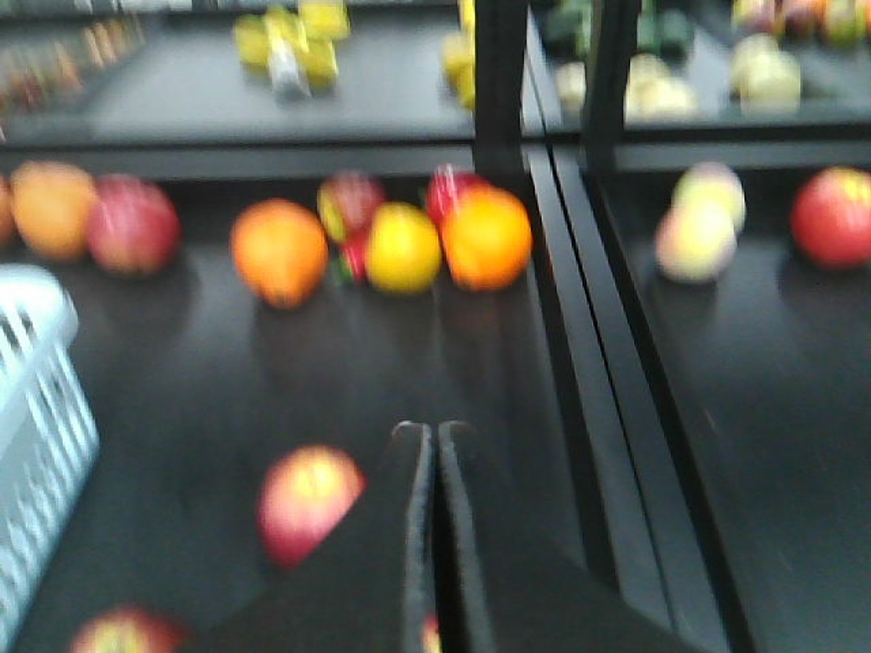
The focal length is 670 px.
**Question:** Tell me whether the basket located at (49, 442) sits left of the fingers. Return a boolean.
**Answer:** true

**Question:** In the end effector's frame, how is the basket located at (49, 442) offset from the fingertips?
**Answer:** left 10.4 in / down 7.3 in / forward 11.9 in

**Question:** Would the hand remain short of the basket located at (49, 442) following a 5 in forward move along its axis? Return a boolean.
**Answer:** true

